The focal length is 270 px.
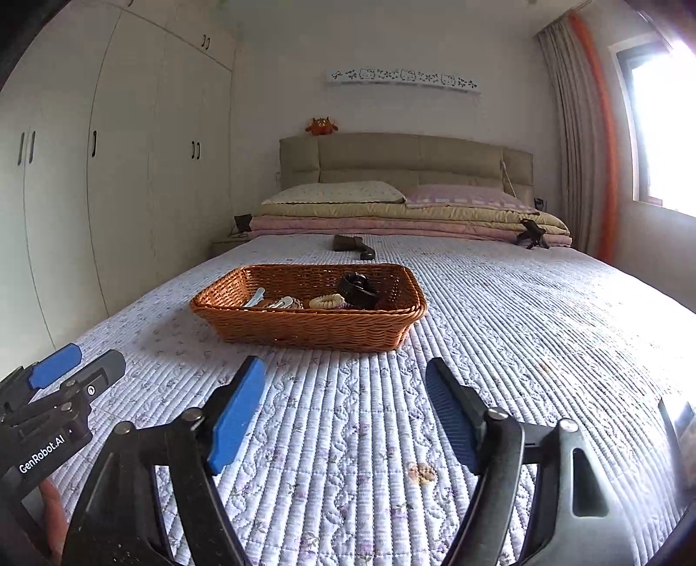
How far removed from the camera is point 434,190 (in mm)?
1273

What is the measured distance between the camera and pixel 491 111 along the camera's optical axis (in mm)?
1506

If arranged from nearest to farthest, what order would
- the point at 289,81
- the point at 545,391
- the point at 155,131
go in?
the point at 545,391 → the point at 155,131 → the point at 289,81

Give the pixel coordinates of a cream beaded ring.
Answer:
(326, 301)

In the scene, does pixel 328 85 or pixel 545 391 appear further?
pixel 328 85

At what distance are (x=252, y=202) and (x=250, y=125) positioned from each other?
0.655 metres

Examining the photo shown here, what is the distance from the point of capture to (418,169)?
1625 mm

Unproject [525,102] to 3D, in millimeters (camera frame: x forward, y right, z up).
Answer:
(1412, 1457, 1532)

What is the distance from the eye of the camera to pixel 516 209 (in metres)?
1.140

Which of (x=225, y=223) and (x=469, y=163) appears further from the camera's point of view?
(x=225, y=223)

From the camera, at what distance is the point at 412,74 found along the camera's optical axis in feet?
4.756

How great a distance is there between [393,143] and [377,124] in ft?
0.813

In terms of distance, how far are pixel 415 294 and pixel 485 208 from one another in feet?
3.682

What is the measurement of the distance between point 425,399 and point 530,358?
160mm

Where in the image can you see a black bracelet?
(359, 290)

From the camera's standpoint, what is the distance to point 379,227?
47.12 inches

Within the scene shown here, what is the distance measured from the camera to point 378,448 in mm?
180

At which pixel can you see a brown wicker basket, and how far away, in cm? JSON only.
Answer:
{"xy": [313, 327], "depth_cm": 28.7}

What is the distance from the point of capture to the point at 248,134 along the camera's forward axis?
5.835 ft

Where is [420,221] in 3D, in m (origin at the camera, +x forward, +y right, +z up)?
(1.184, 0.341, 0.317)
